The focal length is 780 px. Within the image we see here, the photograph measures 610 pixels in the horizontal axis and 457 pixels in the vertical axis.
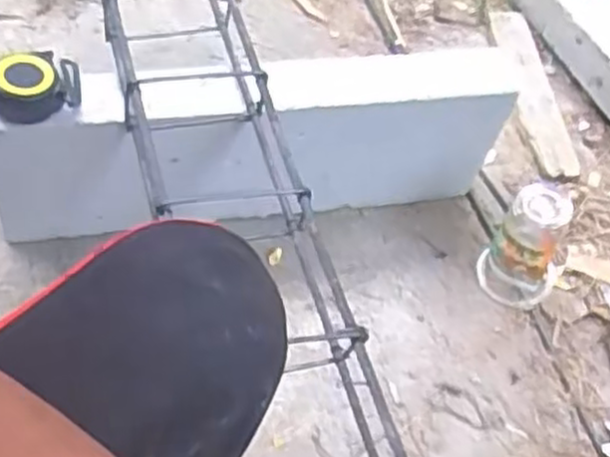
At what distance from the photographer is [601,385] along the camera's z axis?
0.94m

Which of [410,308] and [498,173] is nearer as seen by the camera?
[410,308]

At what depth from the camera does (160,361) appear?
356 mm

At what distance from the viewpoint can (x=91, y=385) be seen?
34.9 cm

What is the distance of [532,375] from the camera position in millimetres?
928

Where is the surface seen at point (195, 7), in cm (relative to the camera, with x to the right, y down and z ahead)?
(-17.3, -34.8, 121.0)

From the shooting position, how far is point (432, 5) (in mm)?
1303

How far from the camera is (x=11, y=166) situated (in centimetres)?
80.4

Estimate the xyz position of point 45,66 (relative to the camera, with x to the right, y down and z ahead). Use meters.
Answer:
(-0.258, -0.161, 0.749)

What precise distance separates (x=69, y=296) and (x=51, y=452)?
0.305 feet

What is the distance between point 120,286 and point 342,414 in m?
0.54

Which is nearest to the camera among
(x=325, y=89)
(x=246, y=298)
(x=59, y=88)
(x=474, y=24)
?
(x=246, y=298)

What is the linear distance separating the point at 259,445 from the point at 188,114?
0.36m

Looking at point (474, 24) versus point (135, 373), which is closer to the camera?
point (135, 373)

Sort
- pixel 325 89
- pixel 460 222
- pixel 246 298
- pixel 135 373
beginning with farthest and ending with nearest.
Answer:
pixel 460 222, pixel 325 89, pixel 246 298, pixel 135 373

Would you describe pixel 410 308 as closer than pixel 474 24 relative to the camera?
Yes

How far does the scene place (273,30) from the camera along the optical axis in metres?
1.19

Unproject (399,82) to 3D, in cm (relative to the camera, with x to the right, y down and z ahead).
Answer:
(10.4, -16.6, 89.3)

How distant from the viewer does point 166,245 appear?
15.26 inches

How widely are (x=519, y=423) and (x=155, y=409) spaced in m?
0.62

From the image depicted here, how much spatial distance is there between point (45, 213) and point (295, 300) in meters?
0.32

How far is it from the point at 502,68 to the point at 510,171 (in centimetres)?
22.4

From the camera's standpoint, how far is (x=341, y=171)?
3.157 feet
